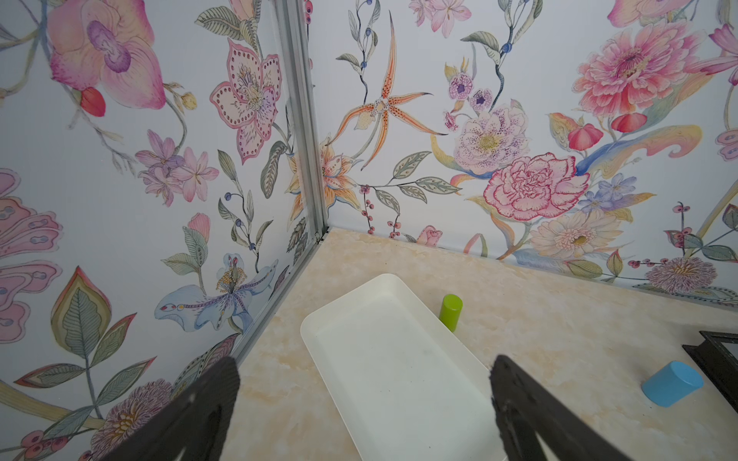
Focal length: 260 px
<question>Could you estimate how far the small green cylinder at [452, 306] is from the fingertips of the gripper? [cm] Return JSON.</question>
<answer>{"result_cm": 33.7}</answer>
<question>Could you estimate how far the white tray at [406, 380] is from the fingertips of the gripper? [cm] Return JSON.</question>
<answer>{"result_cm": 32.1}</answer>
